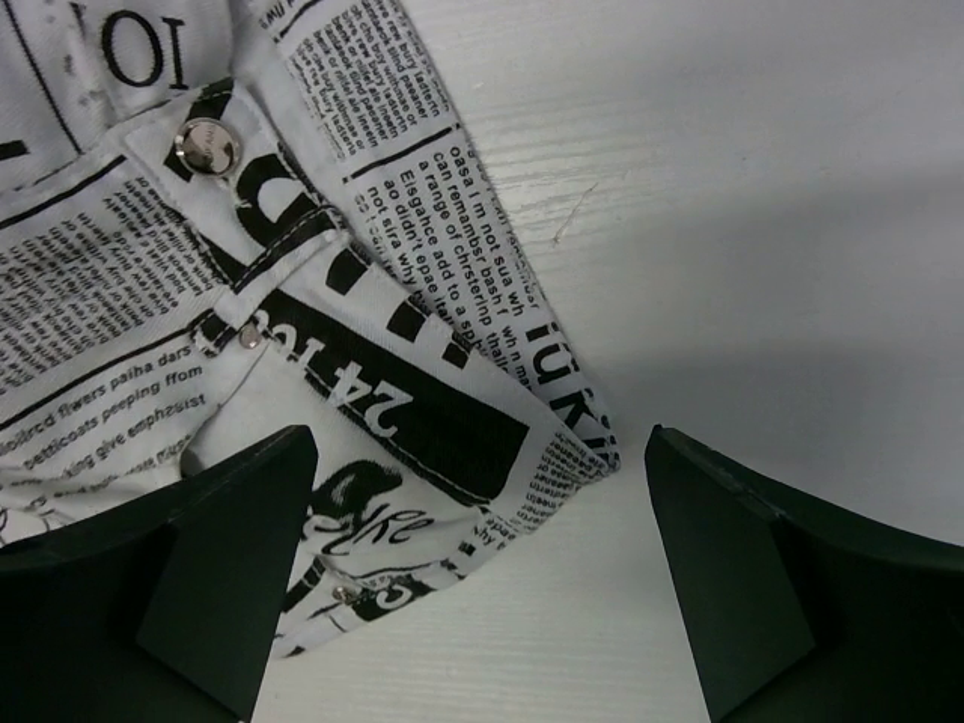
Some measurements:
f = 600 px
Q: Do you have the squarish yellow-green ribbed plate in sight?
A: No.
